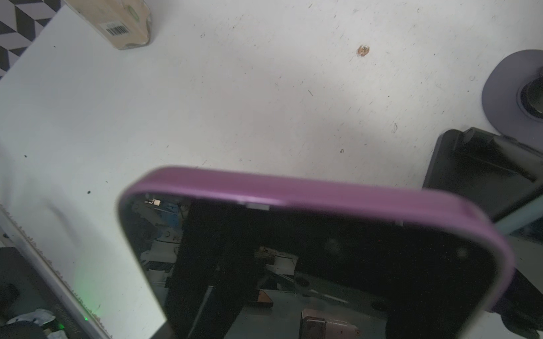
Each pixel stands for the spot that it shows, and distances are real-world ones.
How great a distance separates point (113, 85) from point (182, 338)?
25.9cm

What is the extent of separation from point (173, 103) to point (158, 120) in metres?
0.02

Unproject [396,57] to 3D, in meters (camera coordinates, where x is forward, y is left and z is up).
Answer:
(0.198, -0.113, 0.094)

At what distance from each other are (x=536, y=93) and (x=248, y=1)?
264 mm

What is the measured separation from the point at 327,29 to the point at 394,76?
7.6 cm

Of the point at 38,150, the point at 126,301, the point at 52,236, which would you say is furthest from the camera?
the point at 38,150

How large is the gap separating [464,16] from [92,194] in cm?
37.7

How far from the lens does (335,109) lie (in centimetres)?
19.8

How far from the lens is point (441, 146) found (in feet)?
0.56

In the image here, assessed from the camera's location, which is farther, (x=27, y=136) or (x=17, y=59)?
(x=17, y=59)

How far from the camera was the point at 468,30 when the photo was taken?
19.3 centimetres

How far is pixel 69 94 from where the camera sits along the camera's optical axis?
25.4 cm

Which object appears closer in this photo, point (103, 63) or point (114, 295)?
point (114, 295)

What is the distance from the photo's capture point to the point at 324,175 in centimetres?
18.7

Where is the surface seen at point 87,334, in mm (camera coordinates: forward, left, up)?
(193, 157, -132)

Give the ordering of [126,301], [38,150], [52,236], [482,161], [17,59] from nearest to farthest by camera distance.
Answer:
[482,161]
[126,301]
[52,236]
[38,150]
[17,59]

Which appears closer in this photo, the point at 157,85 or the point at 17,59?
the point at 157,85

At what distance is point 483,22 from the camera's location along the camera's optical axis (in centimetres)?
19.2

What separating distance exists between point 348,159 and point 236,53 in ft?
0.48

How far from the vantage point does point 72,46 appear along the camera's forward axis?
0.27 m

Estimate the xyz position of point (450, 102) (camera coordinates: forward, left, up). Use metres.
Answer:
(0.182, -0.150, 0.053)

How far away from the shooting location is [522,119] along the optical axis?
6.64 inches

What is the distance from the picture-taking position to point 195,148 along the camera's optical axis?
213 millimetres
